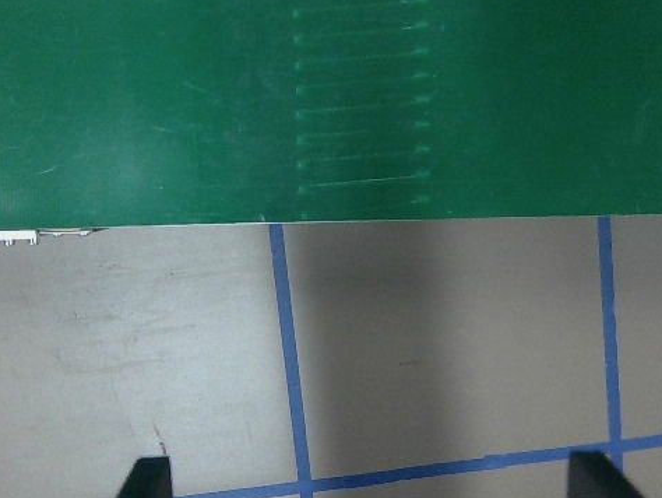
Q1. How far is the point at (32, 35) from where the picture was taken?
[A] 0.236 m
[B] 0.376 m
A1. B

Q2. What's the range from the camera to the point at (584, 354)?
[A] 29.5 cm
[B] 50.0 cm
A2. B

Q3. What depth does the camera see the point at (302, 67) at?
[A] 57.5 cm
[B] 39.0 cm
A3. B

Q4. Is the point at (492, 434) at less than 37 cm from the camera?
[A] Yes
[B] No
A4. B

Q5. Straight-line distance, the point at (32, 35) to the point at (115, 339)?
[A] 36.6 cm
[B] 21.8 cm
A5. B

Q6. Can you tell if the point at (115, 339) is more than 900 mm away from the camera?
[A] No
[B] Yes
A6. A

